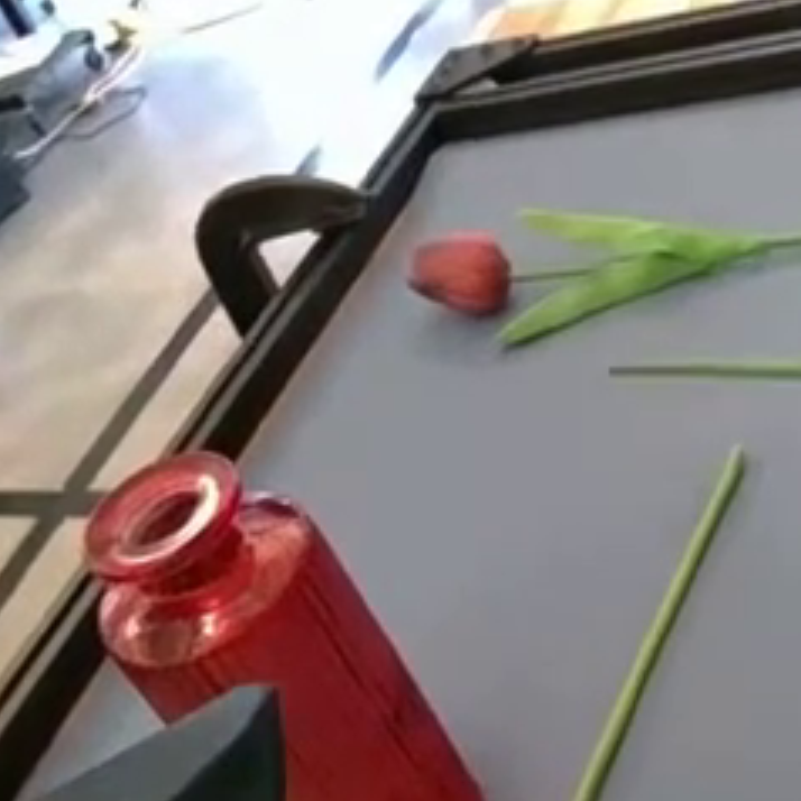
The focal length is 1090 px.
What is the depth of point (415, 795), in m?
0.271
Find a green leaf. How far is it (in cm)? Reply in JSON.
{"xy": [634, 274], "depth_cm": 45.0}
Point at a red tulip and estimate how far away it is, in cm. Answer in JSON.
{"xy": [462, 267], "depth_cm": 46.7}
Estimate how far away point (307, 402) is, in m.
0.481
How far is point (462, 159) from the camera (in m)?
0.597
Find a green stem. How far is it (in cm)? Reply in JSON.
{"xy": [732, 469], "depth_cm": 36.1}
